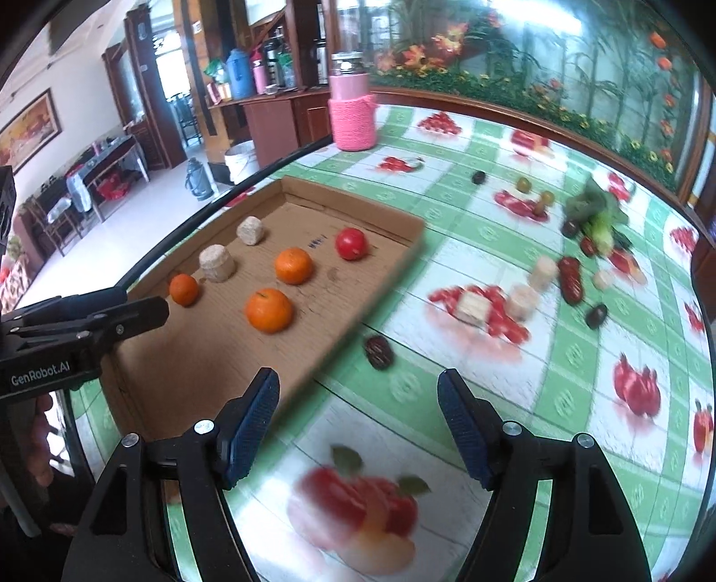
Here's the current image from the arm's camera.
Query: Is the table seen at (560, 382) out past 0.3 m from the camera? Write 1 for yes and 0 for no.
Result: 0
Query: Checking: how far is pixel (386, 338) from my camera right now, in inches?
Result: Looking through the camera, pixel (386, 338) is about 8.2 in away.
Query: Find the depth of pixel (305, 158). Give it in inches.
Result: The distance between the lens and pixel (305, 158) is 17.1 in.
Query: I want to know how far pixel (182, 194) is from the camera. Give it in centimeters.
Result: The range from the camera to pixel (182, 194) is 206.7 cm.
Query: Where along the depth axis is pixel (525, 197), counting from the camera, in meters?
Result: Looking through the camera, pixel (525, 197) is about 0.339 m away.
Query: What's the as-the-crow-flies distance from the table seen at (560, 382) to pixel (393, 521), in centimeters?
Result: The real-world distance between the table seen at (560, 382) and pixel (393, 521) is approximately 16.2 cm.
